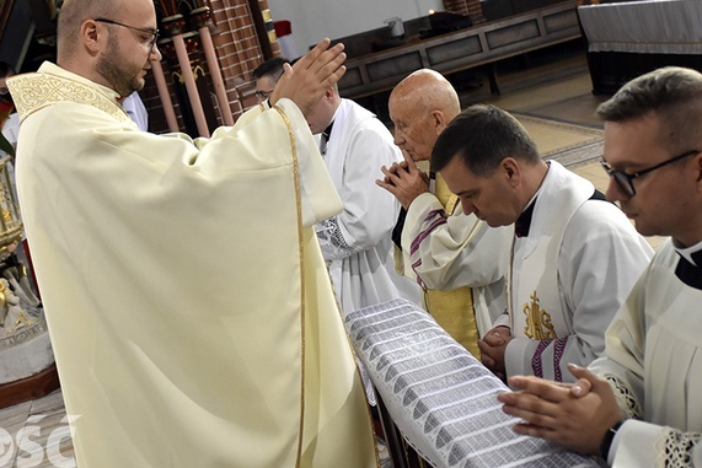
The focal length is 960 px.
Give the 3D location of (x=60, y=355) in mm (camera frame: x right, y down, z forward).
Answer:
(-774, 325, 2558)

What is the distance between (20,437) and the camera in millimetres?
5249

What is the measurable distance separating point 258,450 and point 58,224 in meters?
0.79

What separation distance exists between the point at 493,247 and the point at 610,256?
28.0 inches

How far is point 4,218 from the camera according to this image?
5.95 m

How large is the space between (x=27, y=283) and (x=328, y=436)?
171 inches

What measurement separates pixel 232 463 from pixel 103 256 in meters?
0.64

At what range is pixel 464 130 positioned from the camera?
240cm

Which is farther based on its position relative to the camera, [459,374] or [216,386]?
[216,386]

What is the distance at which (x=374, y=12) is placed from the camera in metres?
17.6

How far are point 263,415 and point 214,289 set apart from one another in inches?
14.3

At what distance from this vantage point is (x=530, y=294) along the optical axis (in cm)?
245

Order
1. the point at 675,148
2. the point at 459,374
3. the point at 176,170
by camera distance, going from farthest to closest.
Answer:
the point at 176,170 → the point at 459,374 → the point at 675,148

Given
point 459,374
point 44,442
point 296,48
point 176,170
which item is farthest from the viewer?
point 296,48

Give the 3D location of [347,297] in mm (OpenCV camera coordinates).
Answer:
(-16, 277, 4141)

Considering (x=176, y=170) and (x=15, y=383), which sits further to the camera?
(x=15, y=383)

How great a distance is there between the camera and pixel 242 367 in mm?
2497

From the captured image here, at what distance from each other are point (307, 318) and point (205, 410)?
38 cm

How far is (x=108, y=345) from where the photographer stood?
8.14 ft

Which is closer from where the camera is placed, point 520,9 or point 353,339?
point 353,339

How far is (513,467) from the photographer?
157 centimetres

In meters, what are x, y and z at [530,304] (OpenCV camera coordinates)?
(0.46, 0.18, 2.46)

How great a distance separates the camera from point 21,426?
540cm
